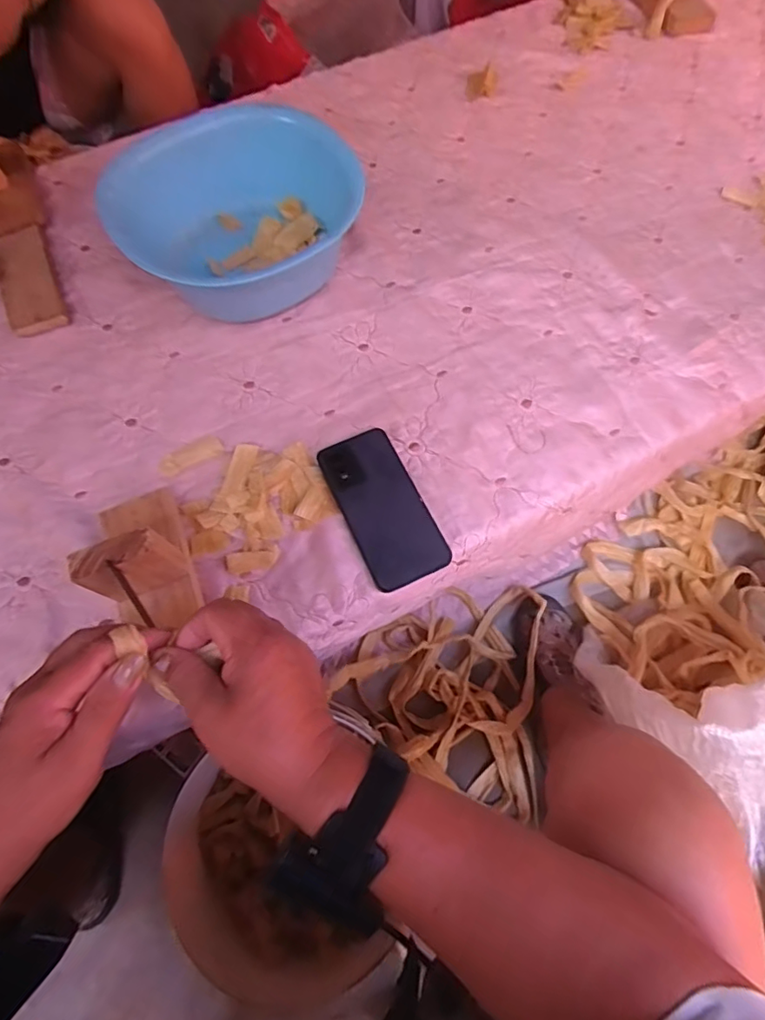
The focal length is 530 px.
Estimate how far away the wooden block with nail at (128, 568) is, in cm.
47.0
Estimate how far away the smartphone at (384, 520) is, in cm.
52.5
